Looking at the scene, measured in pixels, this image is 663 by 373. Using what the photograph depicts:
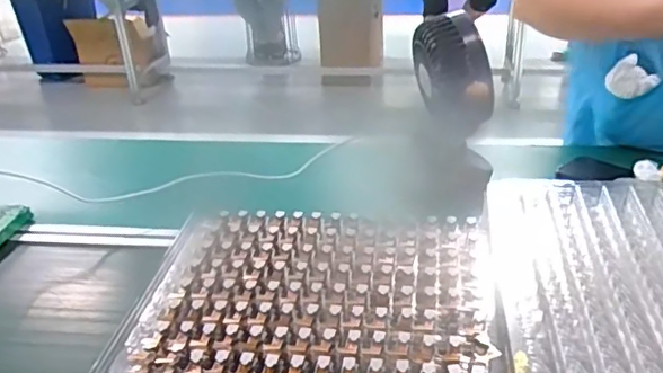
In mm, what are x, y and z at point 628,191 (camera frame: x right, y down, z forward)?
(305, 5, 628)

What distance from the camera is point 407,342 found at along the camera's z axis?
1.408 ft

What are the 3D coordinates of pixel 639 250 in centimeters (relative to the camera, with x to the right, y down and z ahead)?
(27.5, 5.8, 54.0)

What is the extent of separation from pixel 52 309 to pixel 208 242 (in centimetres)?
25.9

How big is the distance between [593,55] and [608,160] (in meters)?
0.170

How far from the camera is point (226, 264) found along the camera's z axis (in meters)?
0.526

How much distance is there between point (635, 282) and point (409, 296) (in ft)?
0.630

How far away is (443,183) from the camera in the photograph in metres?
0.882

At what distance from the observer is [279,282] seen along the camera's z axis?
0.502 m

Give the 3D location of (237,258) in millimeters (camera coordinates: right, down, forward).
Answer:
(-80, 63, 532)

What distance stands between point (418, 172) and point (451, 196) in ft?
0.188

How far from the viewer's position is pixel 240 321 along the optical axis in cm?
46.0

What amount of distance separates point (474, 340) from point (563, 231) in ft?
0.672

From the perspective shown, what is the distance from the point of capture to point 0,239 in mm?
841

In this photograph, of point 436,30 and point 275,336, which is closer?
point 275,336

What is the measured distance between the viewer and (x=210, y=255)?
0.540m

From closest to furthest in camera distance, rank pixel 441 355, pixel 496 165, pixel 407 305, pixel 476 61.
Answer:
pixel 441 355 → pixel 407 305 → pixel 476 61 → pixel 496 165

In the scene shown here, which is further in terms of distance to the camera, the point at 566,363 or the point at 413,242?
the point at 413,242

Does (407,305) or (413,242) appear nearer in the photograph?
(407,305)

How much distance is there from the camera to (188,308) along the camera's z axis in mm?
477

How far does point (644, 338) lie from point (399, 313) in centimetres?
18.1

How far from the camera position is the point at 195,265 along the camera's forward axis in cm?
52.8

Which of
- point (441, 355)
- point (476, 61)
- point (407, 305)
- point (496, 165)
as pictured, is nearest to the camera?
point (441, 355)
